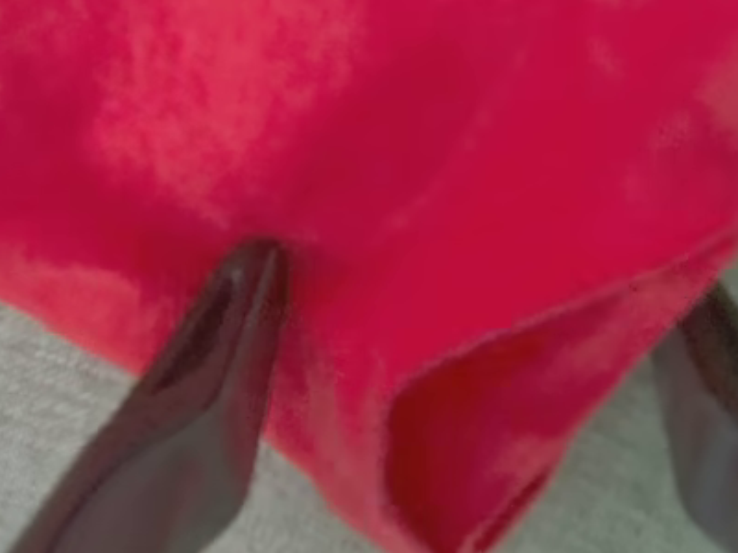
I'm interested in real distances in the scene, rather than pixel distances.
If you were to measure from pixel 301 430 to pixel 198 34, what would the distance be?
4.4 cm

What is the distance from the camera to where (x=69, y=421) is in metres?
0.114

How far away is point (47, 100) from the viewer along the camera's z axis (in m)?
0.092

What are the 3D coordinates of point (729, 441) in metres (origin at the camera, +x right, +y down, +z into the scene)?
(0.032, 0.014, 0.078)

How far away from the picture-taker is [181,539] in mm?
79

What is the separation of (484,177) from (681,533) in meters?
0.048

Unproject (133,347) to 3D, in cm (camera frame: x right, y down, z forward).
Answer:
(-2.6, 0.8, 10.3)

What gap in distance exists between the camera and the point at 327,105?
85 mm

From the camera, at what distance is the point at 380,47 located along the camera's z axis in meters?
0.081

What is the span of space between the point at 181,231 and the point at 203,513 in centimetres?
2.9

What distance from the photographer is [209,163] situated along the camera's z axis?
91 millimetres

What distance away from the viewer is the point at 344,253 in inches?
3.66

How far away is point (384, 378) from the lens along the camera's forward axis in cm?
8.9

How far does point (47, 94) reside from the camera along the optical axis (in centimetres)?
9.2

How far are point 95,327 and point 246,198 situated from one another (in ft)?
0.080

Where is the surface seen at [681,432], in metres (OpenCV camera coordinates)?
(0.030, 0.015, 0.086)
